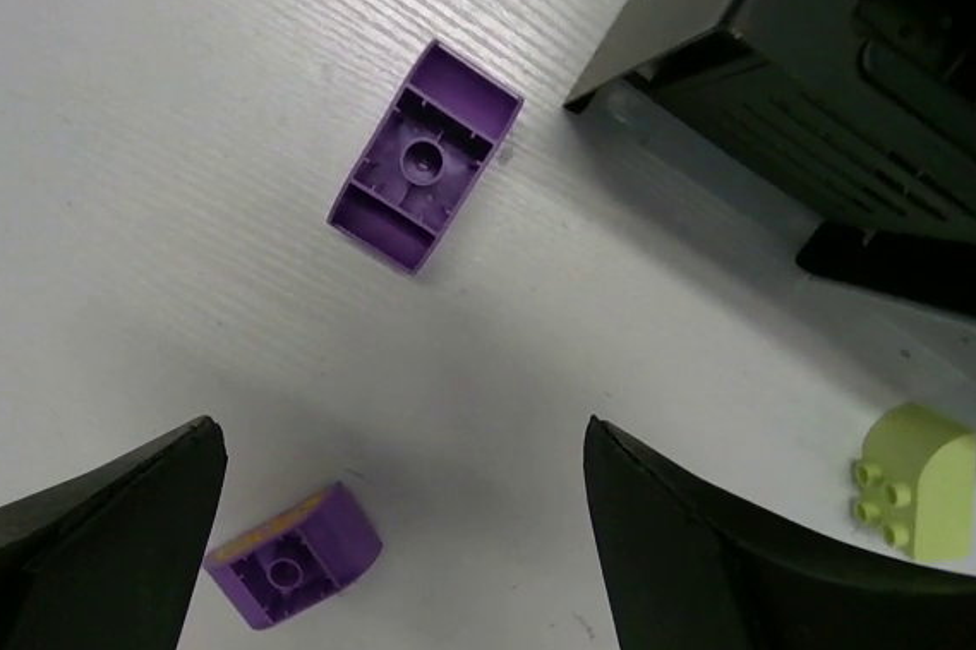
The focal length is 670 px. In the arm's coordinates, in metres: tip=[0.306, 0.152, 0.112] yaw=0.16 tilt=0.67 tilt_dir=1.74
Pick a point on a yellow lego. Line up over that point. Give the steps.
Yellow lego: pixel (916, 465)
Spot straight below the gripper: (416, 346)
Gap right in the picture ~ 0.173 m
Gap up in the picture ~ -0.035 m
Picture right, in the arm's axes = (cos(yaw), sin(yaw)) = (cos(0.16), sin(0.16)) = (0.987, 0.159)
Picture up, in the arm's axes = (-sin(yaw), cos(yaw)) = (-0.159, 0.987)
Move = gap right * picture right + gap up * picture up = 0.173 * (0.987, 0.159) + (-0.035) * (-0.159, 0.987) = (0.176, -0.007) m
Target = tip + move = (0.306, 0.152) + (0.176, -0.007) = (0.482, 0.145) m
Length of the move = sqrt(0.176**2 + (-0.007)**2) = 0.176 m
Already lined up (within 0.02 m)? 0.176 >= 0.02, so no
